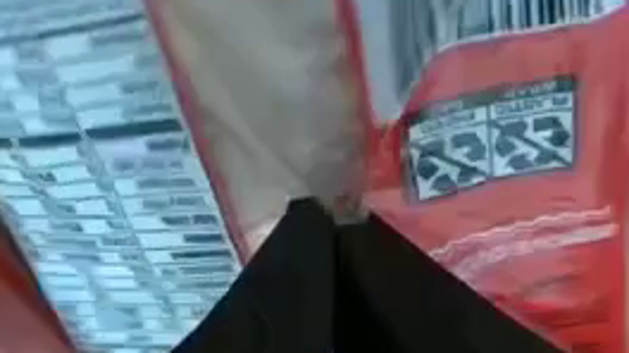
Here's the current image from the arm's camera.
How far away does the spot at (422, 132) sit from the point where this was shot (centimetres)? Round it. 12 centimetres
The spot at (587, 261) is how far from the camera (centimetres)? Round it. 14 centimetres
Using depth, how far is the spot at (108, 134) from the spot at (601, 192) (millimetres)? 80 millimetres
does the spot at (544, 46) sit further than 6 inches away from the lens No
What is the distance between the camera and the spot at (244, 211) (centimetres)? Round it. 13 centimetres
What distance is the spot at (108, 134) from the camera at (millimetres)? 117 millimetres
